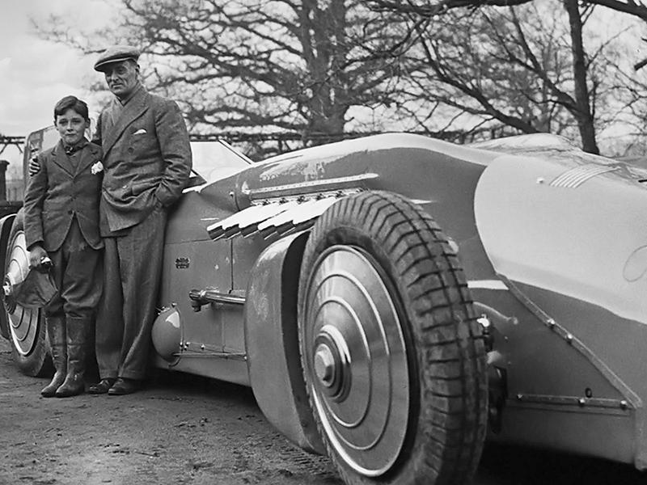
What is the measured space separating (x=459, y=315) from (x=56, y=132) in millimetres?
5079

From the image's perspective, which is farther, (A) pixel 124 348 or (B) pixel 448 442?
(A) pixel 124 348

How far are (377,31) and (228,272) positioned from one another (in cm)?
996

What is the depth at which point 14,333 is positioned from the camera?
6542mm

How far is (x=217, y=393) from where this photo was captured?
17.9 ft

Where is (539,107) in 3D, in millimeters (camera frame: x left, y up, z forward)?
(-2954, 1857, 14661)

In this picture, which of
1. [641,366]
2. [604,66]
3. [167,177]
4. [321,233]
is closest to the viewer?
[641,366]

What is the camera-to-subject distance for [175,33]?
21371mm

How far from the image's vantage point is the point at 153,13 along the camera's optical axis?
21263 millimetres

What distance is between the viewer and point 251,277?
3.66 metres

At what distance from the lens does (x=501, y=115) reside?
1423 cm

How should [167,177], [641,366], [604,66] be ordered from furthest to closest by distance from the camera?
[604,66]
[167,177]
[641,366]

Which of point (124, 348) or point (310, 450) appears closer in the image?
point (310, 450)

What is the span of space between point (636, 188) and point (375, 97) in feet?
38.5

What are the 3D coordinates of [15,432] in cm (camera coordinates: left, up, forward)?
(130, -80, 452)

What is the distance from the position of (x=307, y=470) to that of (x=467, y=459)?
998 millimetres

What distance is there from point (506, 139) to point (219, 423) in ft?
5.77

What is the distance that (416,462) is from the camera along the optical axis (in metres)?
2.82

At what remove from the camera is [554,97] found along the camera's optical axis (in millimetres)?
14590

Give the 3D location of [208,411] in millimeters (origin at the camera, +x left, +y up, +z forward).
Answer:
(528, -777, 4908)

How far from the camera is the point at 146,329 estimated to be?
5468mm

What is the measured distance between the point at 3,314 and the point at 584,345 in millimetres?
4836

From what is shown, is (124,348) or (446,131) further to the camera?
(446,131)
